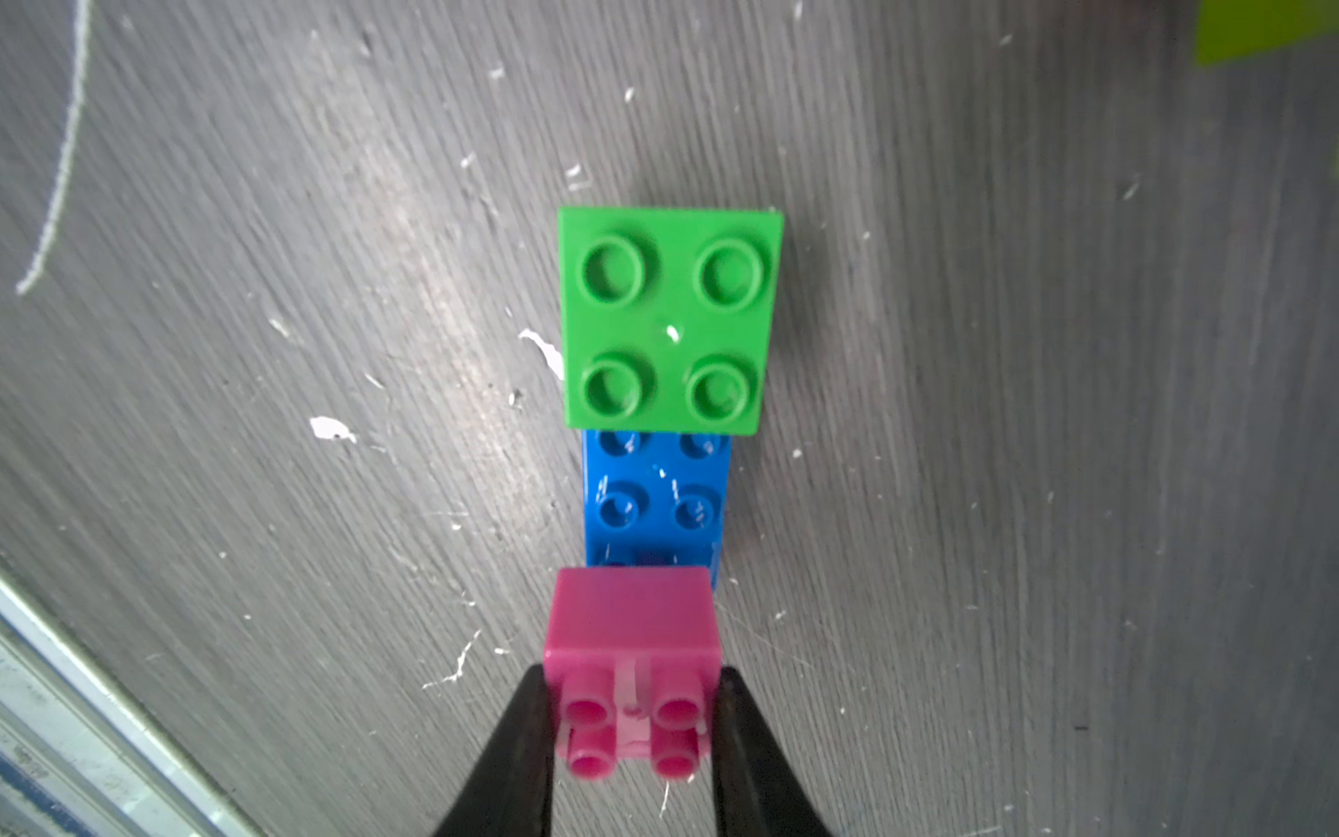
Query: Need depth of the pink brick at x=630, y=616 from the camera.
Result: I'd estimate 0.087 metres.
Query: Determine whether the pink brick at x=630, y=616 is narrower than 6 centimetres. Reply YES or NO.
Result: YES
